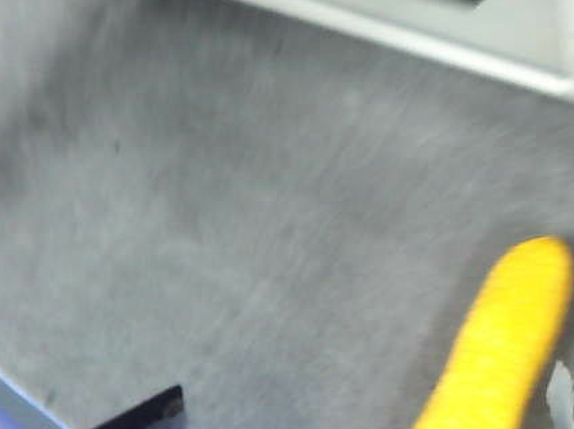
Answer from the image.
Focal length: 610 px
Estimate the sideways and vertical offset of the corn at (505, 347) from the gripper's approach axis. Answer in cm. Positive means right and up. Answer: (5.6, -4.5)
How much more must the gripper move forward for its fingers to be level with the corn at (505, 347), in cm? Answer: 11.5
